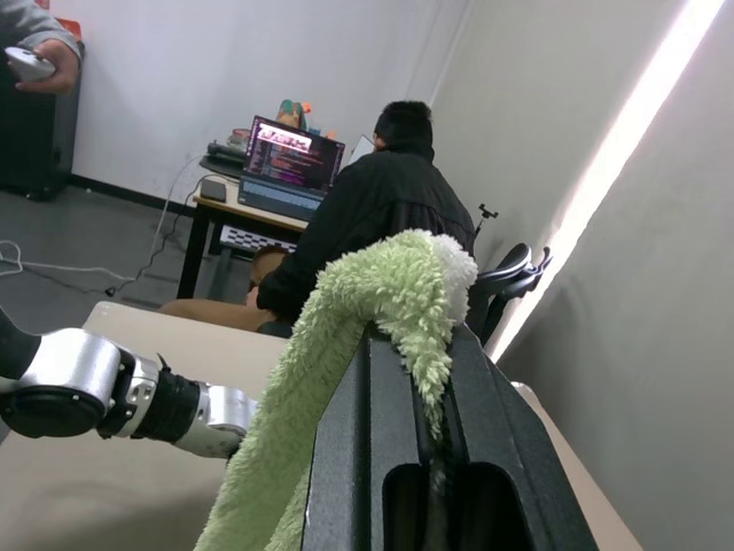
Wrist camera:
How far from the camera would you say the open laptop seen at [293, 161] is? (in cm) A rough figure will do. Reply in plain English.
The z-distance from the camera to the open laptop seen at [293, 161] is 152 cm.
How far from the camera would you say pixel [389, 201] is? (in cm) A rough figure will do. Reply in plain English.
The z-distance from the camera to pixel [389, 201] is 101 cm.
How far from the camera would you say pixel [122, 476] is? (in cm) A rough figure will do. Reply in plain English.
The z-distance from the camera to pixel [122, 476] is 44 cm.
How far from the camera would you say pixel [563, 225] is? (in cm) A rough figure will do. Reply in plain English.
The z-distance from the camera to pixel [563, 225] is 126 cm.
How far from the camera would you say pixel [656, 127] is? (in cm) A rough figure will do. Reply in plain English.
The z-distance from the camera to pixel [656, 127] is 106 cm.
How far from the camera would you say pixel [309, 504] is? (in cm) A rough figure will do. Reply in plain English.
The z-distance from the camera to pixel [309, 504] is 6 cm.
